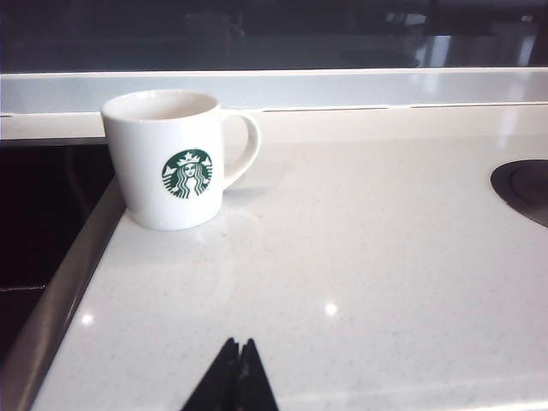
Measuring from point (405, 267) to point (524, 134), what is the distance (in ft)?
1.169

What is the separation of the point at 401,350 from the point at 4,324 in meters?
0.221

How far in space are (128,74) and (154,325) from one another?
43.6cm

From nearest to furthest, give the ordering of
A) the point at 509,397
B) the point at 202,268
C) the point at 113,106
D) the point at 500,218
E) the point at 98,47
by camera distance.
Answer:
the point at 509,397 → the point at 202,268 → the point at 113,106 → the point at 500,218 → the point at 98,47

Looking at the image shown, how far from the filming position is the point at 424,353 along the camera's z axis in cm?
20.8

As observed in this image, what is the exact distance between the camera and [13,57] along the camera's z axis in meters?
0.541

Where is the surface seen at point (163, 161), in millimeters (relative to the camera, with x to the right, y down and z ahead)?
(-81, -30, 273)

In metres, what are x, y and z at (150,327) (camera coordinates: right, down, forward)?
(-0.073, 0.070, 0.221)

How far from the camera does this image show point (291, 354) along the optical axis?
0.206 m

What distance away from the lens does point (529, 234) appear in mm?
306

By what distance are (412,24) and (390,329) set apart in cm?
50.6

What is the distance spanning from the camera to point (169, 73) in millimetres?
558

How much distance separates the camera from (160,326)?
22.2 cm

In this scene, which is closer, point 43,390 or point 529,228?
point 43,390

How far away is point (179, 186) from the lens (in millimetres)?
287

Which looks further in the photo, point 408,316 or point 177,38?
point 177,38

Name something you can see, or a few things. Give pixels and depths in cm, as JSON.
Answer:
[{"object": "mug", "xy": [172, 159], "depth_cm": 27.5}, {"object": "dark round inset", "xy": [523, 188], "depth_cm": 36.5}]

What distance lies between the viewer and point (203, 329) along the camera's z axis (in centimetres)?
22.1
